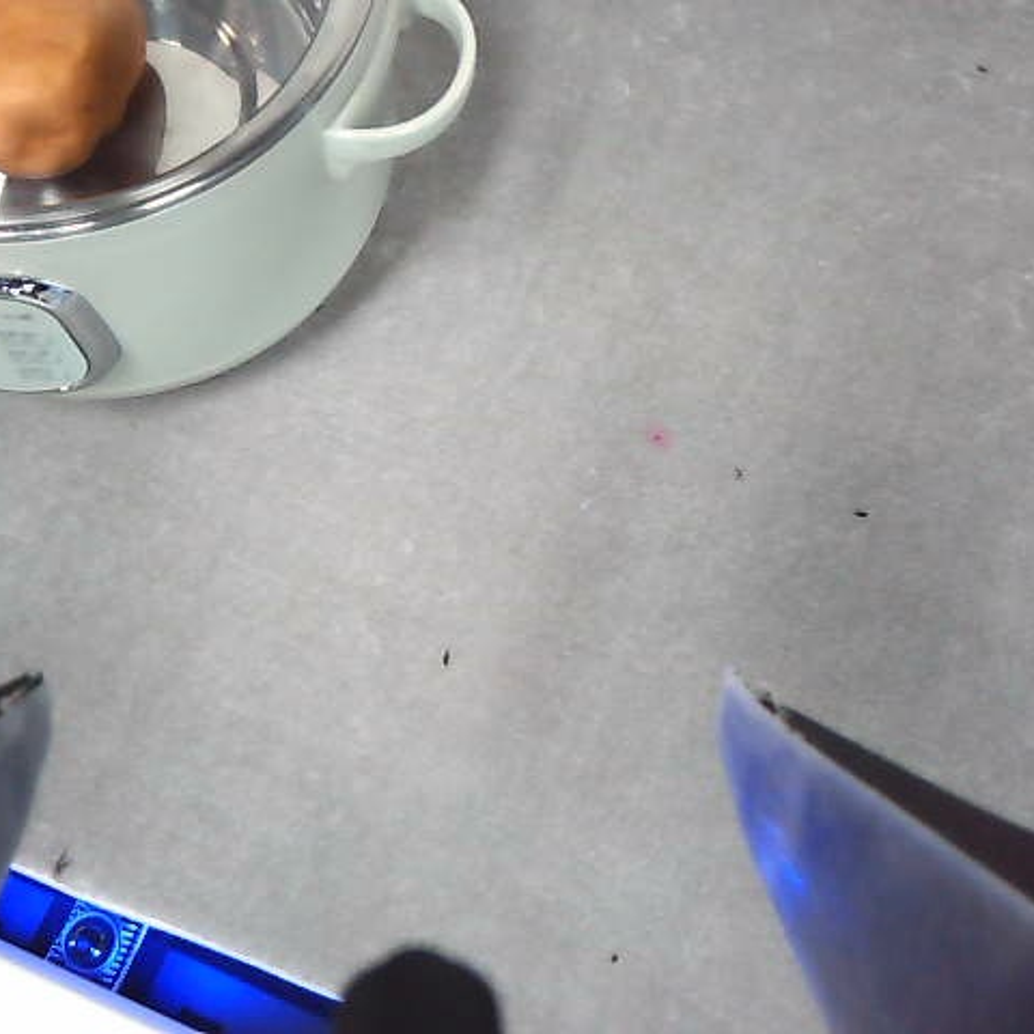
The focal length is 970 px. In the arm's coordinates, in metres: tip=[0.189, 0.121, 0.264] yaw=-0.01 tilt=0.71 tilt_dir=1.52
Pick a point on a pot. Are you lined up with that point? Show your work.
Pot: at (194, 259)
Going straight down, the gripper lands at: (373, 801)
Gap right in the image ≈ -0.063 m
Gap up in the image ≈ 0.164 m
Image right, in the arm's axes = (cos(yaw), sin(yaw)) = (cos(-0.01), sin(-0.01)) = (1.000, -0.010)
Image up, in the arm's axes = (-sin(yaw), cos(yaw)) = (0.010, 1.000)
Move = gap right * image right + gap up * image up = -0.063 * (1.000, -0.010) + 0.164 * (0.010, 1.000) = (-0.061, 0.165) m
Target = tip + move = (0.189, 0.121) + (-0.061, 0.165) = (0.128, 0.286) m
Length of the move = sqrt((-0.061)^2 + 0.165^2) = 0.176 m
Lined up (within 0.02 m)? 0.176 >= 0.02, so no
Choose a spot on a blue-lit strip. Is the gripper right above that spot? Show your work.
Blue-lit strip: at (106, 948)
Going straight down, the gripper lands at: (373, 801)
Gap right in the image ≈ -0.019 m
Gap up in the image ≈ -0.025 m
Image right, in the arm's axes = (cos(yaw), sin(yaw)) = (cos(-0.01), sin(-0.01)) = (1.000, -0.010)
Image up, in the arm's axes = (-sin(yaw), cos(yaw)) = (0.010, 1.000)
Move = gap right * image right + gap up * image up = -0.019 * (1.000, -0.010) + (-0.025) * (0.010, 1.000) = (-0.019, -0.025) m
Target = tip + move = (0.189, 0.121) + (-0.019, -0.025) = (0.170, 0.096) m
Length of the move = sqrt((-0.019)^2 + (-0.025)^2) = 0.031 m
Lined up (within 0.02 m)? 0.031 >= 0.02, so no
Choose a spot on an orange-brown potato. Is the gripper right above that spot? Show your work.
Orange-brown potato: at (44, 80)
Going straight down, the gripper lands at: (373, 801)
Gap right in the image ≈ -0.121 m
Gap up in the image ≈ 0.237 m
Image right, in the arm's axes = (cos(yaw), sin(yaw)) = (cos(-0.01), sin(-0.01)) = (1.000, -0.010)
Image up, in the arm's axes = (-sin(yaw), cos(yaw)) = (0.010, 1.000)
Move = gap right * image right + gap up * image up = -0.121 * (1.000, -0.010) + 0.237 * (0.010, 1.000) = (-0.119, 0.238) m
Target = tip + move = (0.189, 0.121) + (-0.119, 0.238) = (0.070, 0.359) m
Length of the move = sqrt((-0.119)^2 + 0.238^2) = 0.266 m
Lined up (within 0.02 m)? 0.266 >= 0.02, so no
